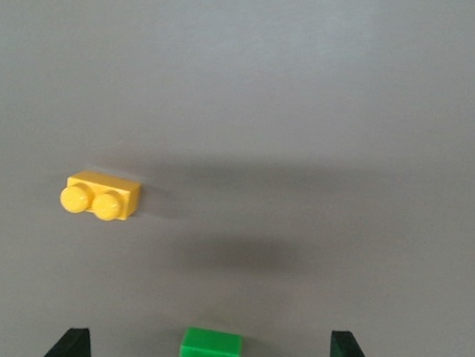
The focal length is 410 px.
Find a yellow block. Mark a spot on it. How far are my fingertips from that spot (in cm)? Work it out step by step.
Where the fingertips would meet: at (212, 339), depth ~ 16.4 cm
Yellow block: at (110, 196), depth ~ 38.5 cm
Ahead = object depth - fingertip depth = 38.5 - 16.4 = 22.1 cm
Right of the fingertips ~ -11.1 cm
Down from the fingertips ~ -5.1 cm
Straight-line distance = sqrt(ahead**2 + right**2 + down**2) = sqrt(22.1**2 + (-11.1)**2 + (-5.1)**2) = 25.3 cm
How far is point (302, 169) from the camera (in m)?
0.42
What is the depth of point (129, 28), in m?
0.40
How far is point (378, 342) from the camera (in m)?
0.46
